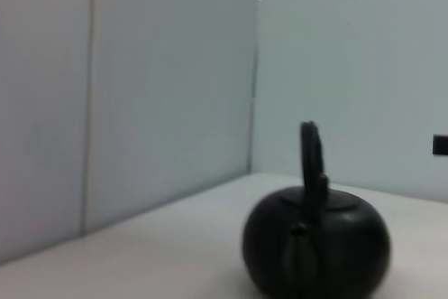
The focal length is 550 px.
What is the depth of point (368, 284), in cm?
42.7
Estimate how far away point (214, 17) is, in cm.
81.8
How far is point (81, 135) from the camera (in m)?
0.60
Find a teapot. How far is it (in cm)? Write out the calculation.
Location: (317, 248)
Edge pixels: (266, 196), (388, 266)
Span in pixels = sqrt((388 - 266)^2 + (266 - 196)^2) = 141 px
Physical span ≈ 11.3 cm
Depth = focal length * physical span / span in pixels = 550 * 11.3 / 141 = 44.1 cm
